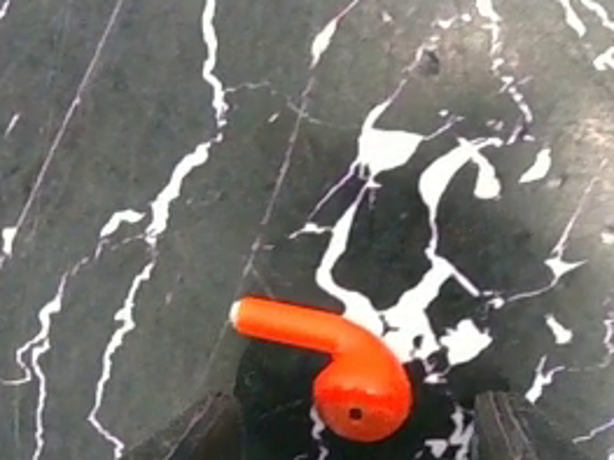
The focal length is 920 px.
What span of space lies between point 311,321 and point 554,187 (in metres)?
0.045

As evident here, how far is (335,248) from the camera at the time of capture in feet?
0.498

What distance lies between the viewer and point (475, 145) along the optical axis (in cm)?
14.6

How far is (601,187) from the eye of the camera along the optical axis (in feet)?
0.468

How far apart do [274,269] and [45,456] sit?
5.4cm

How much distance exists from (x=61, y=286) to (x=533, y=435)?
86mm

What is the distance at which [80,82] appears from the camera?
0.157m

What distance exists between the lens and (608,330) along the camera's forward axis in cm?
14.4

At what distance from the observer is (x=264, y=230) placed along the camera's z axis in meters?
0.154

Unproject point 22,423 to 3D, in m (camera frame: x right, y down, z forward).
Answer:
(-0.050, 0.034, 0.165)

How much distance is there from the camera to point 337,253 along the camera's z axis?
0.498ft

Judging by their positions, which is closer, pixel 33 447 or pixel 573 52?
pixel 573 52

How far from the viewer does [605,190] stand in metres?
0.143

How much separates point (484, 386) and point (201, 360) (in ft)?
0.157

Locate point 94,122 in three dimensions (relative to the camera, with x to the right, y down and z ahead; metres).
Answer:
(-0.035, -0.017, 0.158)

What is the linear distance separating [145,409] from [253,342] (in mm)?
23

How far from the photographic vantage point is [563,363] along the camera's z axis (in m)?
0.146

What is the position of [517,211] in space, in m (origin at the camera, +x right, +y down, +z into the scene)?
(0.034, -0.003, 0.146)

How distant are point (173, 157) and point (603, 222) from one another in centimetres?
7.1
